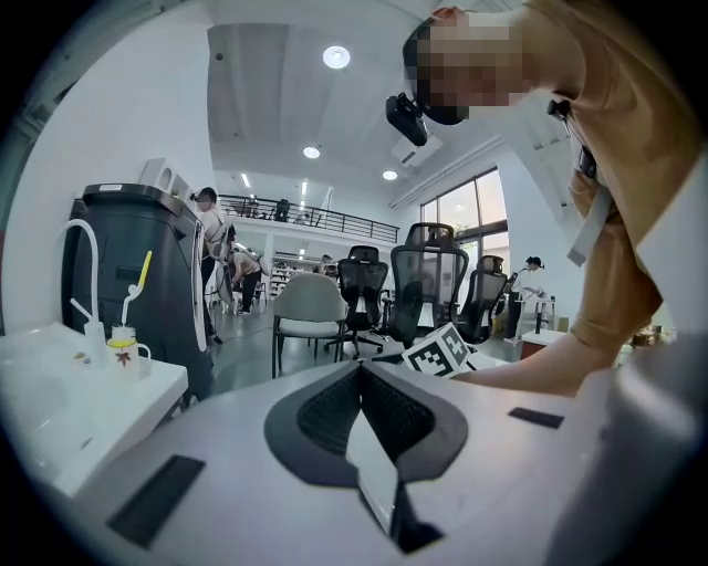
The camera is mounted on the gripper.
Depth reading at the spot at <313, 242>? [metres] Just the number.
5.65
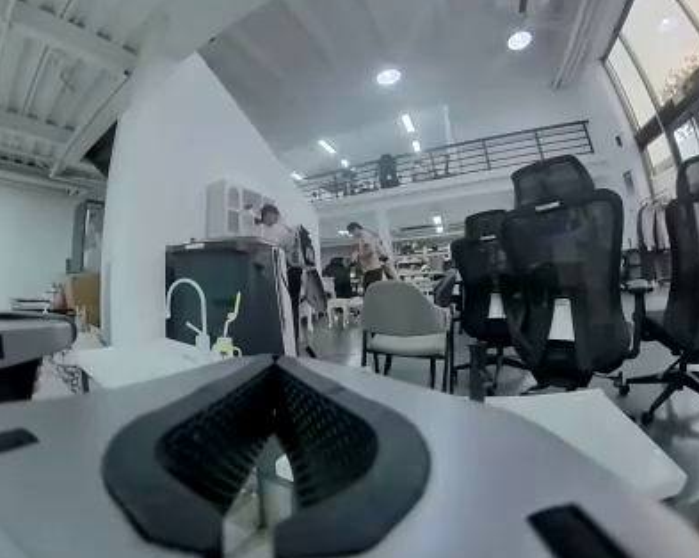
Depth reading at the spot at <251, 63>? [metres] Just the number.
4.29
